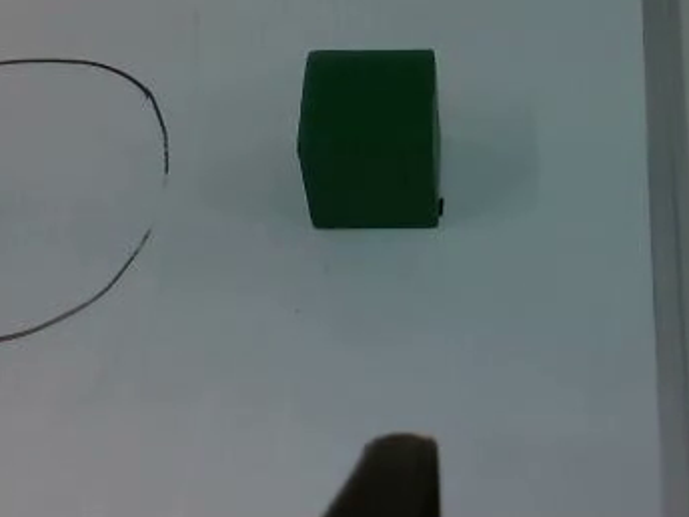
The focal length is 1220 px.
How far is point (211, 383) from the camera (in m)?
0.430
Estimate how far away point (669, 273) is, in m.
0.453
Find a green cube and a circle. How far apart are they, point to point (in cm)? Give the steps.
Green cube: pixel (369, 137), depth ≈ 43.0 cm
Circle: pixel (157, 149), depth ≈ 50.0 cm
Gap across the image ≈ 9.3 cm
Depth gap = 50.0 - 43.0 = 7.0 cm
Distance = sqrt(gap across the image^2 + depth gap^2) = sqrt(9.3^2 + 7.0^2) = 11.6 cm
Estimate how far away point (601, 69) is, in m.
0.519
